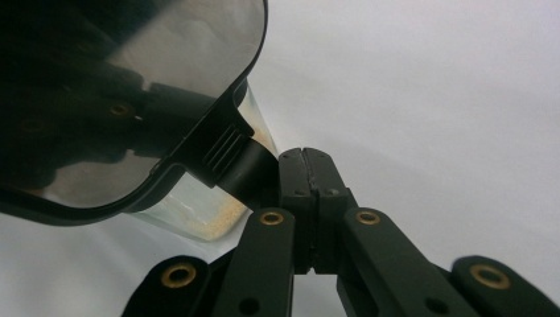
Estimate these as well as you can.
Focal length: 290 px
**Question:** Which one is closer to the lens, point [333, 173] or point [128, 280], in this image?
1. point [333, 173]
2. point [128, 280]
**Answer:** 1. point [333, 173]

**Question:** Can you tell how far point [177, 208] is from the camera?
1. 8 centimetres
2. 4 centimetres
3. 37 centimetres
4. 17 centimetres
**Answer:** 4. 17 centimetres

**Question:** Tell me the distance from the viewpoint to point [415, 190].
1. 15 centimetres
2. 27 centimetres
**Answer:** 1. 15 centimetres

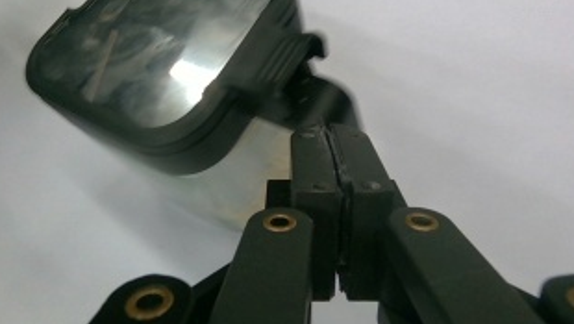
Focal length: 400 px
**Question:** Which one is closer to the lens, point [537, 124] or point [204, 2], in this image?
1. point [537, 124]
2. point [204, 2]
**Answer:** 2. point [204, 2]

**Question:** Can you tell how far point [17, 60] is from the camera?
1. 27 centimetres
2. 46 centimetres
**Answer:** 1. 27 centimetres

**Question:** Tell me the distance from the viewpoint to point [210, 260].
1. 5 centimetres
2. 12 centimetres
3. 7 centimetres
4. 18 centimetres
**Answer:** 4. 18 centimetres

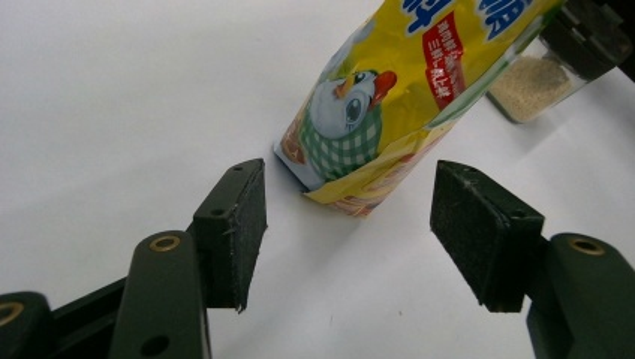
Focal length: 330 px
**Question:** Which one is closer to the lens, point [578, 150] or point [478, 35], in this image?
1. point [578, 150]
2. point [478, 35]
**Answer:** 2. point [478, 35]

**Question:** Can you tell how far point [390, 127] is from the camera?
1. 12 centimetres
2. 23 centimetres
3. 6 centimetres
4. 43 centimetres
**Answer:** 1. 12 centimetres

**Question:** Tell me the distance from the viewpoint to point [27, 219].
1. 39 centimetres
2. 14 centimetres
3. 28 centimetres
4. 20 centimetres
**Answer:** 2. 14 centimetres

